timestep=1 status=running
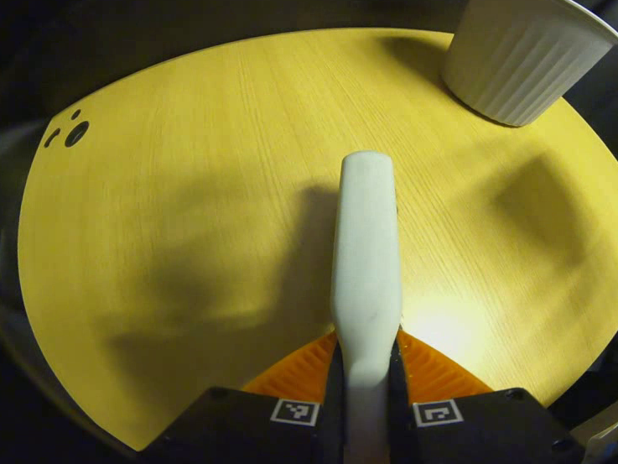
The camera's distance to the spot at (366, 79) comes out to 25.6 centimetres.
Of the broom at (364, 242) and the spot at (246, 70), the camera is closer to the broom at (364, 242).
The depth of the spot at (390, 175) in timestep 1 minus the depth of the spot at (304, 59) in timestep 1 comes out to -13.8 centimetres.
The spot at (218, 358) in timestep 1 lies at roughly 17.1 centimetres from the camera.
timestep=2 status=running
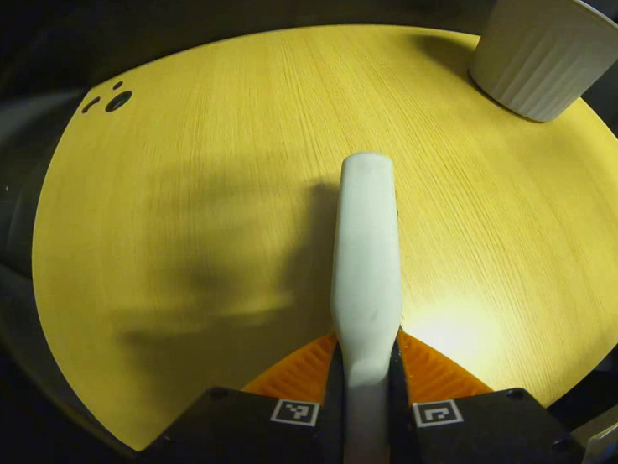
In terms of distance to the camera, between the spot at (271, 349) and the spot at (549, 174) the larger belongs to the spot at (549, 174).
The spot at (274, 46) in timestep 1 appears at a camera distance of 28.9 centimetres.
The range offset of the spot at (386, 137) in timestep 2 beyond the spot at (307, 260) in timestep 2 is 3.4 centimetres.
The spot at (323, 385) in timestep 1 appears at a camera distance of 9.1 centimetres.
